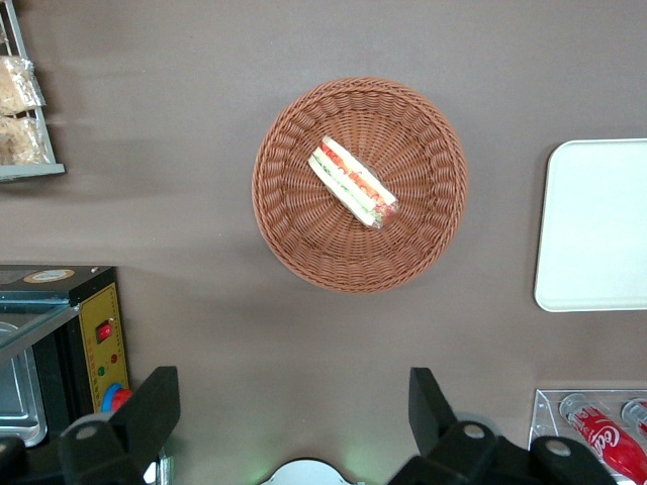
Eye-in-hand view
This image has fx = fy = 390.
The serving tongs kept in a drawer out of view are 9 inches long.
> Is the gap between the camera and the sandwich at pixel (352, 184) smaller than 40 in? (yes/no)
yes
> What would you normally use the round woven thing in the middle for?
Holding or serving food
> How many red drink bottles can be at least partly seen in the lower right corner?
Two red bottles are at least partly visible.
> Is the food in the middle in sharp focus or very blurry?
Fairly sharp focus
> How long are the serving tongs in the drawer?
The serving tongs are 9 inches long.
